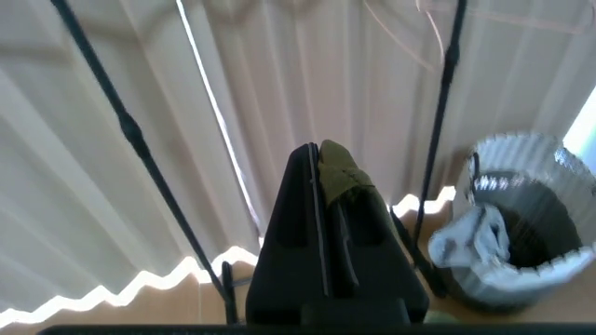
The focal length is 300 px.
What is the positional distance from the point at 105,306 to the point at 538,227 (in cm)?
168.7

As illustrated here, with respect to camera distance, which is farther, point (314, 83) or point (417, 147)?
point (417, 147)

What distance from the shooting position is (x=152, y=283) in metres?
1.289

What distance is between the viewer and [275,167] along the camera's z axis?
105.0 centimetres

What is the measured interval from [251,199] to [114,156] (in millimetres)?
451

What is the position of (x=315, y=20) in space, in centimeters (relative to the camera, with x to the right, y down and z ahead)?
(5.3, -36.6, 76.6)

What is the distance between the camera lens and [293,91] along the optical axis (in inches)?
34.06

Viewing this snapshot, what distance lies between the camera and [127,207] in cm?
99.5

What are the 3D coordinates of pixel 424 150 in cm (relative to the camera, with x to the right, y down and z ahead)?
(49.1, -5.8, 114.3)

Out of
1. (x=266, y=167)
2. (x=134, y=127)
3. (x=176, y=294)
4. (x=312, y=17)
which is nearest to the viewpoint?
(x=134, y=127)

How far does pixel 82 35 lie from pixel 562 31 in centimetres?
126.4

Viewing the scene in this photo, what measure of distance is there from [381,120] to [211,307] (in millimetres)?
954

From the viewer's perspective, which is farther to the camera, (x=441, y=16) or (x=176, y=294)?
(x=176, y=294)

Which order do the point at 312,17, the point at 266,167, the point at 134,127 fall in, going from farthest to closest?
the point at 266,167, the point at 312,17, the point at 134,127

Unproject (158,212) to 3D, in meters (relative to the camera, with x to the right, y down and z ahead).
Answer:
(-0.476, 0.166, 1.067)

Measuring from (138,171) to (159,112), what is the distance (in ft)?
0.726

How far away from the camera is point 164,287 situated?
1.277 m

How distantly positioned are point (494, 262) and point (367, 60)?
613 millimetres

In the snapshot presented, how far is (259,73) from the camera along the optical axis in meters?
0.827

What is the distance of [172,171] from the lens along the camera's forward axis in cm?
94.4

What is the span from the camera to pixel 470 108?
1044mm

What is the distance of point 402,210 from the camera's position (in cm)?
135.9

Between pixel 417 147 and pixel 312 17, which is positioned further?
pixel 417 147
